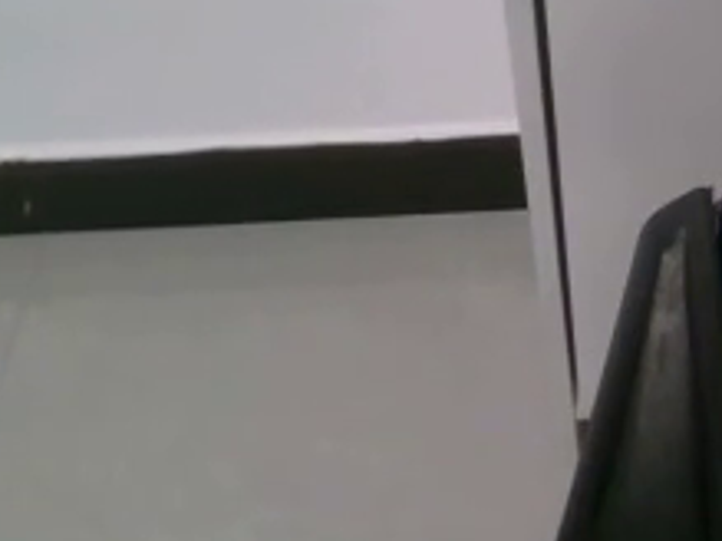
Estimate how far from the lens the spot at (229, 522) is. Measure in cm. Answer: I'd say 73.4 centimetres.
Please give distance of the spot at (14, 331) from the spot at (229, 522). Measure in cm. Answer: roughly 23.2 centimetres
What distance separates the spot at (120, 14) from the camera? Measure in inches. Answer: That's 29.6 inches.
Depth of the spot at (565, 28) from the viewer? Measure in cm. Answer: Its depth is about 36.9 centimetres.
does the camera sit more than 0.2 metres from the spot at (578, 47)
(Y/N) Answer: Y
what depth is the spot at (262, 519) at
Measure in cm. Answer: That's 73.0 centimetres.
